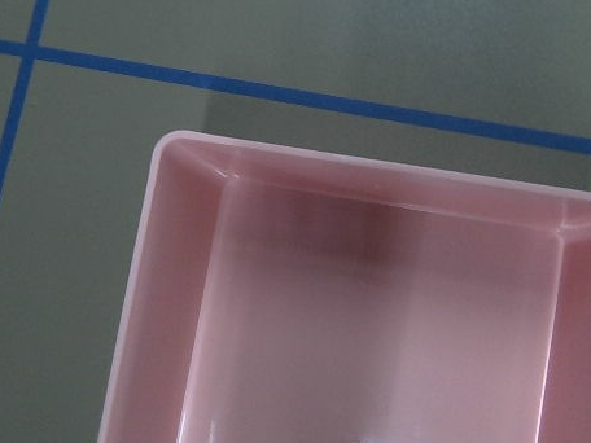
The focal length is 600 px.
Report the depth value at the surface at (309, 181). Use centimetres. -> about 36.3 cm
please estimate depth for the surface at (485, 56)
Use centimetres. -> about 38.9 cm
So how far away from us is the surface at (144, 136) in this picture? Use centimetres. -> about 41.7 cm
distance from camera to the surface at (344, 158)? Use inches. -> about 11.7 in
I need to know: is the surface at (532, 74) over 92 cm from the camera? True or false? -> false
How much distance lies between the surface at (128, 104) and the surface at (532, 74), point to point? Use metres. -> about 0.274 m
